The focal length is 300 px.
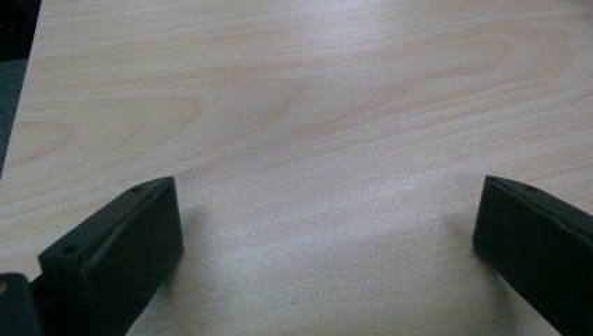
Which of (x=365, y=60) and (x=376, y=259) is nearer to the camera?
(x=376, y=259)

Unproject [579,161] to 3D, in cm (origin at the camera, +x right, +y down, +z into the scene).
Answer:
(10.4, -0.2, 11.1)

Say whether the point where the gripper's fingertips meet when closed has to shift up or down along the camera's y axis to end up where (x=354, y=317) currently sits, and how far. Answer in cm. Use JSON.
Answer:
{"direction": "down", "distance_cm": 3.6}

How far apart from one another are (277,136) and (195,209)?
40mm

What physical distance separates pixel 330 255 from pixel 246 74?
82 millimetres

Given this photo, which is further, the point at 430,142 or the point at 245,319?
the point at 430,142

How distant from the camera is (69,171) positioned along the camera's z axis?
0.357 ft

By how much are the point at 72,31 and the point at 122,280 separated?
13.8 cm

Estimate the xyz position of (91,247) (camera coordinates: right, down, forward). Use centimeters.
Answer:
(-3.8, 1.4, 5.5)

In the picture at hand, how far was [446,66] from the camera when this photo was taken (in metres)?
0.132

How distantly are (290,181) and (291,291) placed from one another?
3.6cm

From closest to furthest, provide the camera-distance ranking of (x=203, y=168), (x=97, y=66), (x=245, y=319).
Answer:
(x=245, y=319), (x=203, y=168), (x=97, y=66)

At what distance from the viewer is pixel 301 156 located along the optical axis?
0.367ft

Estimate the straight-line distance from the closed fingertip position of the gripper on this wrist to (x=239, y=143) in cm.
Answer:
3.5

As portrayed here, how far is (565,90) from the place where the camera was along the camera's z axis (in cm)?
12.6

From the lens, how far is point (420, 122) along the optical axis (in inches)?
4.67

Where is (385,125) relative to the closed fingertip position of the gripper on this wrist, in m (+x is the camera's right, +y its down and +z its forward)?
(0.025, -0.024, 0.005)

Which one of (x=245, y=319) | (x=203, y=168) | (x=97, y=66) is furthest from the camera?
(x=97, y=66)

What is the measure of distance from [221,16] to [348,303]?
0.450 ft

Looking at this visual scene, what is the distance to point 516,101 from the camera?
0.123m

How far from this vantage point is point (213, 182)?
0.107m

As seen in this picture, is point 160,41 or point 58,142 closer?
point 58,142

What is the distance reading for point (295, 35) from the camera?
0.460ft

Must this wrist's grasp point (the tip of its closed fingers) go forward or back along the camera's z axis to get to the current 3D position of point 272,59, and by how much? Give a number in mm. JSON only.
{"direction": "forward", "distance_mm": 20}

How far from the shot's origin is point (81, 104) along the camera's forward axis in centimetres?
12.2

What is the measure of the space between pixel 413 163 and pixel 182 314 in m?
0.091

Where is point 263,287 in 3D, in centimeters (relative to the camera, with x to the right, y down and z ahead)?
(-1.0, 3.6, 9.1)
